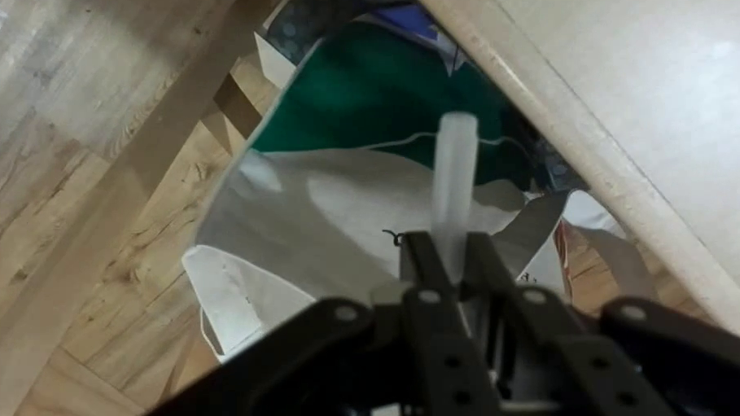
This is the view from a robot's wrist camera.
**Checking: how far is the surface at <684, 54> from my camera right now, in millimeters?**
272 millimeters

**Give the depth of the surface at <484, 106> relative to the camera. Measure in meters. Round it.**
0.51 meters

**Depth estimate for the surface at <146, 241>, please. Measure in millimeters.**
1467 millimeters

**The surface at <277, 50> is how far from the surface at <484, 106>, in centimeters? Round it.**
24 centimeters

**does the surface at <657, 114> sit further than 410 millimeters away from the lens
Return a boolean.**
false

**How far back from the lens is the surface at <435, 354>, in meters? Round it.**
0.10 meters

